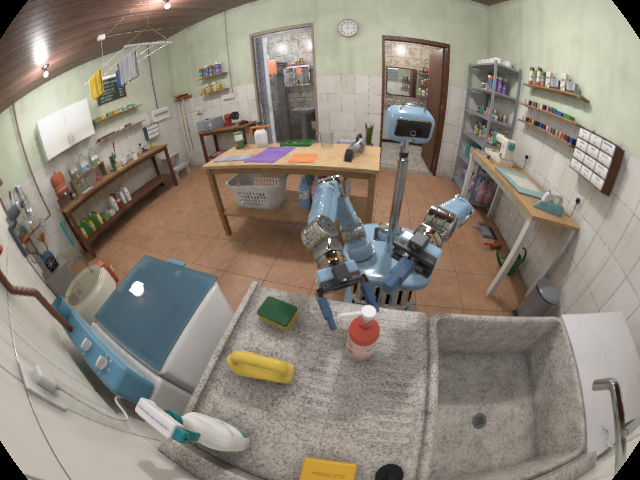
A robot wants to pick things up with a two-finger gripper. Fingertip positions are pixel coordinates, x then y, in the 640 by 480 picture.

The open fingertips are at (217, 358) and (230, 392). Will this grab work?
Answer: No

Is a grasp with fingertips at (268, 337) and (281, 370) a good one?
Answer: No

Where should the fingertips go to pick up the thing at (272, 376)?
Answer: [[245, 347], [259, 380]]

